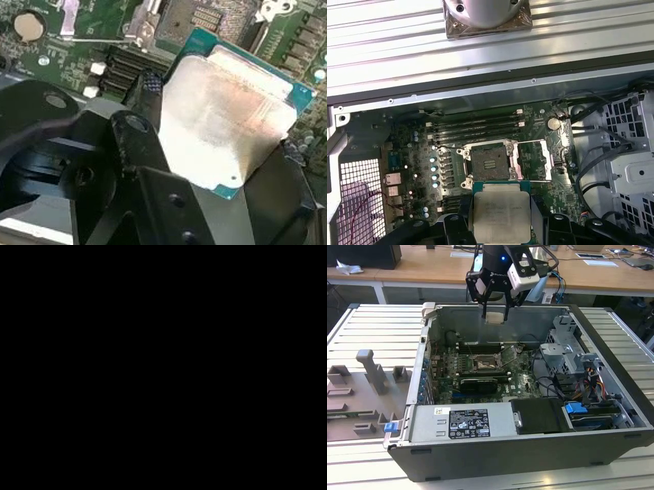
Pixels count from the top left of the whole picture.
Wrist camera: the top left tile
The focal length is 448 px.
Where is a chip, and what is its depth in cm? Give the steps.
Pixel: (225, 116)
Endpoints: (164, 85), (273, 149)
Apparent span = sqrt((273 - 164)^2 + (149 - 85)^2) = 126 px
Physical span ≈ 4.2 cm
Depth = focal length * physical span / apparent span = 448 * 4.2 / 126 = 14.9 cm
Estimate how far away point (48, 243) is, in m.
0.23
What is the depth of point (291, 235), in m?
0.12
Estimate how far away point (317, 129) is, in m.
0.36
